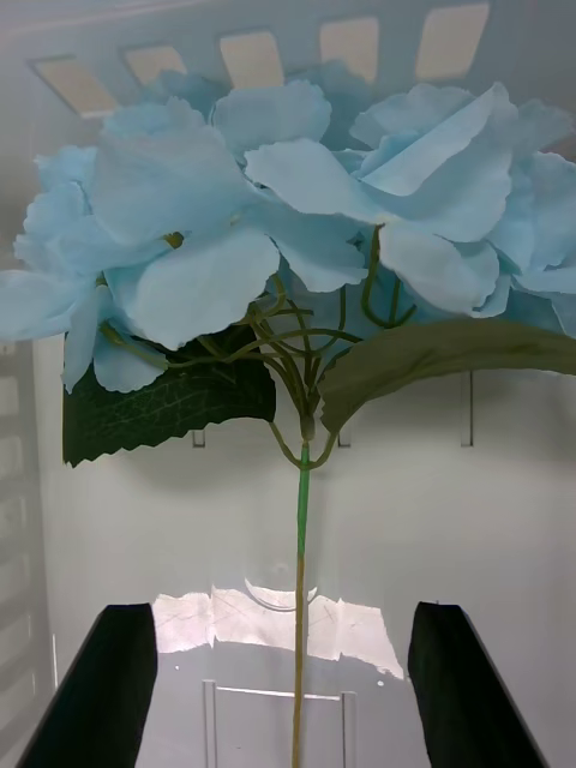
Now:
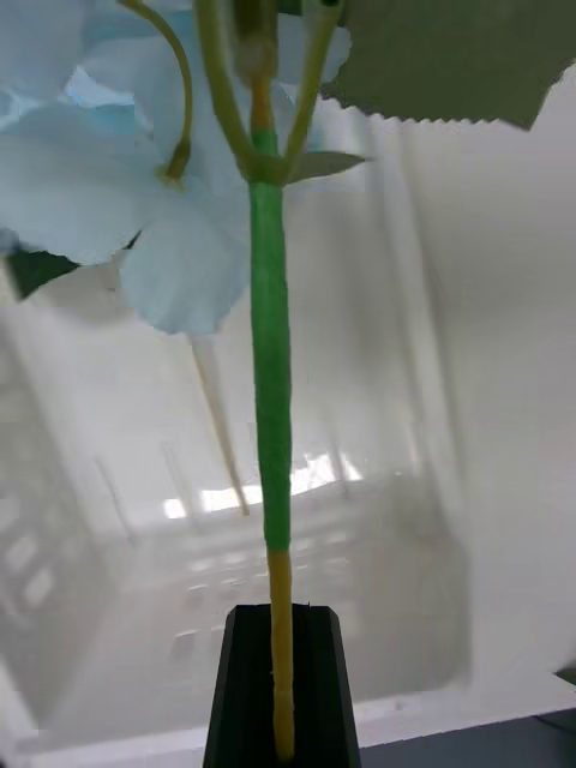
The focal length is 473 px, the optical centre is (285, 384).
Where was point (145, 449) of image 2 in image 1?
[200, 680]
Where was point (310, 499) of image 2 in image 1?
out of view
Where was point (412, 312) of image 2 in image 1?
out of view
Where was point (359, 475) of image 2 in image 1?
out of view
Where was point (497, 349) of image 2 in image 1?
out of view
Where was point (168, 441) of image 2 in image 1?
[238, 679]
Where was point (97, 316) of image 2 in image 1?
[196, 473]
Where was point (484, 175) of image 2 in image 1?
out of view
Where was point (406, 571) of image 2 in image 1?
out of view
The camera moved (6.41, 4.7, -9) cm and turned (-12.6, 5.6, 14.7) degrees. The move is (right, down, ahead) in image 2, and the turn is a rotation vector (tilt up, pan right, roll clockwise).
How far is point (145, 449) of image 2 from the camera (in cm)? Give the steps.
Same point in image 1: (200, 680)
Lens distortion: small
Corrected for the turn = (200, 680) rotated by (12.6, -5.6, -14.7) degrees = (222, 571)
Disparity in y = 571 - 449 = 122 px
Pixels from centre = 571 - 384 = 187 px
Depth = (focal length · move down - pixels from centre · move ahead) / disparity = (473 · 4.7 - 187 · (-9)) / 122 = (2223.1 - (-1683)) / 122 = 3906.1 / 122 = 32.0 cm
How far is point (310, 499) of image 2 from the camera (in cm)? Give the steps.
Same point in image 1: out of view, so can't triangulate
Estimated depth ≈ 33.0 cm
